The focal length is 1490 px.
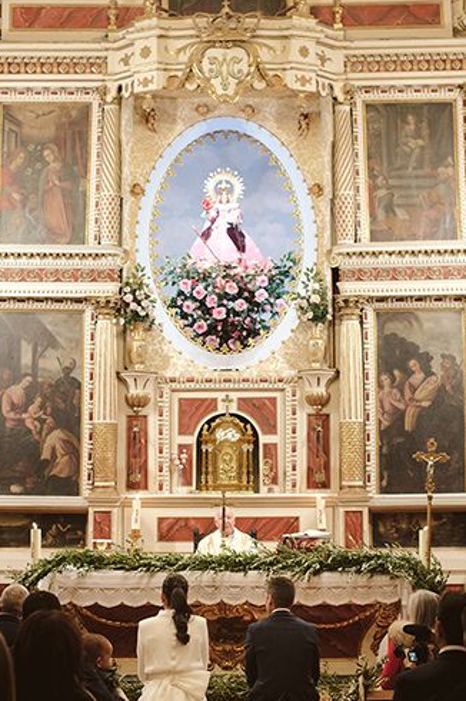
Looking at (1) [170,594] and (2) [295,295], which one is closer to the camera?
(1) [170,594]

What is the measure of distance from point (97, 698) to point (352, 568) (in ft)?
20.7

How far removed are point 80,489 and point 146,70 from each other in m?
5.29

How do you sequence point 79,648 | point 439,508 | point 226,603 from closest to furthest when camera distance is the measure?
point 79,648 < point 226,603 < point 439,508

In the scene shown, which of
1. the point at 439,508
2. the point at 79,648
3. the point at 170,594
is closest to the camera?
the point at 79,648

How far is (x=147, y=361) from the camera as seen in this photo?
1892 centimetres

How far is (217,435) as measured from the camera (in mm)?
18847

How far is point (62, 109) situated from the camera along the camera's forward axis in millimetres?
19198

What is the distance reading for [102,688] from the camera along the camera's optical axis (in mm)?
7777

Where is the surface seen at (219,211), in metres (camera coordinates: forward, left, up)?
(19.28, 0.18, 1.80)

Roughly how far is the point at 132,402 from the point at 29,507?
1.82 meters

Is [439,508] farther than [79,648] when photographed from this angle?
Yes

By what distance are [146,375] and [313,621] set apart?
214 inches

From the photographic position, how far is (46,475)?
18506mm

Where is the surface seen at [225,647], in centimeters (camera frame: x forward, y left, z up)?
(1411, 7, -281)

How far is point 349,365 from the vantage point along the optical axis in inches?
732

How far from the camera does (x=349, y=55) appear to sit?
62.9 feet

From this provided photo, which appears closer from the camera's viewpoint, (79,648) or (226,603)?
(79,648)

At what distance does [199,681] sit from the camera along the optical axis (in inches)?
415

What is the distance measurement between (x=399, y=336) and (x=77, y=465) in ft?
14.2

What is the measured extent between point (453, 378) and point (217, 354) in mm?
2978

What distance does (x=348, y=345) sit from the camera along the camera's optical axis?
1863cm

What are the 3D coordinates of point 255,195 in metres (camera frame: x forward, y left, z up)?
(19.40, -0.29, 2.02)
